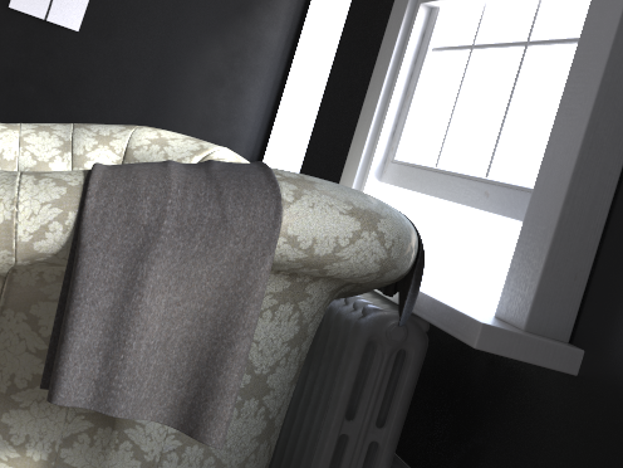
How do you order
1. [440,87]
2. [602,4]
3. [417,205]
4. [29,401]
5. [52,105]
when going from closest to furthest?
[29,401] → [602,4] → [440,87] → [417,205] → [52,105]

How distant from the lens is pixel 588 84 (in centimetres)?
289

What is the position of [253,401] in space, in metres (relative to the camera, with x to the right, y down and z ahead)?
(-0.13, 0.38, 2.57)

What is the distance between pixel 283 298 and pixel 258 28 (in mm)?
4227

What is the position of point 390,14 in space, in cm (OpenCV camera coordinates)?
(36, -100, 504)

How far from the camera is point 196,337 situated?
2.23 m

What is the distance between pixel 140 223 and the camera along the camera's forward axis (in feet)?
7.01

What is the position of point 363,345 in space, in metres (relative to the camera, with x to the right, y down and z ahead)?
(0.15, 0.33, 3.30)

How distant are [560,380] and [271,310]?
865 mm

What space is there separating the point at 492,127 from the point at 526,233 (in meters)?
0.72

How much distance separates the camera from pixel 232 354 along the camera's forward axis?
2.23 m

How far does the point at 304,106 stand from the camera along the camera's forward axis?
258 inches

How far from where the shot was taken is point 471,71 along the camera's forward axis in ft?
12.9

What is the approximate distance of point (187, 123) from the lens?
6.48 metres

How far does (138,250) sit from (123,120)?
4.36 m

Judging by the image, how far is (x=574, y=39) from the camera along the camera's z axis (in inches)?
128

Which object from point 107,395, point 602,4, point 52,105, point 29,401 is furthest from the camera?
point 52,105

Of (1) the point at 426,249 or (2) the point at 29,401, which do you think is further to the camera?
(1) the point at 426,249

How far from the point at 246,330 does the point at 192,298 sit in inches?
4.9

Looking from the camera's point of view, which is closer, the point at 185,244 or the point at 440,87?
the point at 185,244

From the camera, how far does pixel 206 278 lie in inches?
87.1

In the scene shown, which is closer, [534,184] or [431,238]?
[534,184]

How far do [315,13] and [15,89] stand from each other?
5.85 ft
